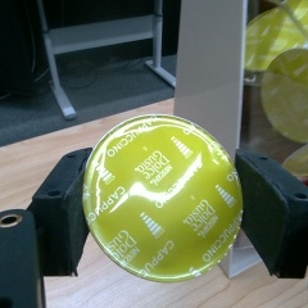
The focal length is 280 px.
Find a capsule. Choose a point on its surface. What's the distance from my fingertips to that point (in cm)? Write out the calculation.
Where the fingertips would meet: at (159, 172), depth ≈ 11.4 cm
Capsule: at (162, 197), depth ≈ 7.5 cm
Forward = object depth - fingertip depth = 7.5 - 11.4 = -3.9 cm
Right of the fingertips ≈ -0.3 cm
Down from the fingertips ≈ 0.4 cm
Total distance = √(forward² + right² + down²) = √((-3.9)² + (-0.3)² + 0.4²) = 3.9 cm
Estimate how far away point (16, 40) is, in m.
1.373
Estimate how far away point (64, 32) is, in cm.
168.6
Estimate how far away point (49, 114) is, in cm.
164.9
